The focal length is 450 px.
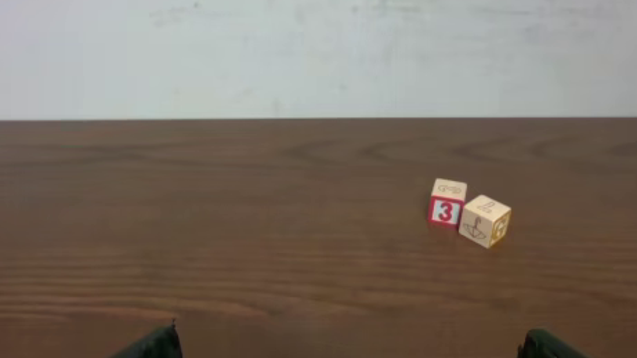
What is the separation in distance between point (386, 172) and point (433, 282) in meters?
0.177

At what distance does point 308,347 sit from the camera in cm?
29.3

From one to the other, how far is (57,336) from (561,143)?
55.7cm

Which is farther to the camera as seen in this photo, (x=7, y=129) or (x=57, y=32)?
(x=7, y=129)

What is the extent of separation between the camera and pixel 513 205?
42.8 centimetres

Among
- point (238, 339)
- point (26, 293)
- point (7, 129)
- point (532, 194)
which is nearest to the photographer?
point (238, 339)

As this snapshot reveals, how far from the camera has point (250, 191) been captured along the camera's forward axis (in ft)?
1.534

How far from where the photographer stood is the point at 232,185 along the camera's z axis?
47.7cm

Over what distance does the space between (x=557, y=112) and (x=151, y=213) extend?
20.98 inches

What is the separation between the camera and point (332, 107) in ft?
2.009

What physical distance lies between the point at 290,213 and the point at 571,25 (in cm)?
42.6

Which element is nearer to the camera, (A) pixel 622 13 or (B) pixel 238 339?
(B) pixel 238 339

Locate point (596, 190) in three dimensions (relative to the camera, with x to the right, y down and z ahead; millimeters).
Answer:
(290, 11, 446)

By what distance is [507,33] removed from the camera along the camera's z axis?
553 millimetres

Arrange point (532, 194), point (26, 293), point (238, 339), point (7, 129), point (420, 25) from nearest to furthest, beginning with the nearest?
point (238, 339)
point (26, 293)
point (532, 194)
point (420, 25)
point (7, 129)

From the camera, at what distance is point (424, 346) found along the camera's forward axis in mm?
290

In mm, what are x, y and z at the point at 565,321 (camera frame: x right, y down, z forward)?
(175, 101, 301)

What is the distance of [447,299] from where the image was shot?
32.4cm

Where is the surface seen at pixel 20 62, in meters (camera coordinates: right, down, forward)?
(-0.380, -0.148, 0.603)

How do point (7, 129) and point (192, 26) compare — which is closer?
point (192, 26)

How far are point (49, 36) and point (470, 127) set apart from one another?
1.796 feet

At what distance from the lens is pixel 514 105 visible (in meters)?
0.600

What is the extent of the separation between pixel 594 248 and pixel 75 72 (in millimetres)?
633
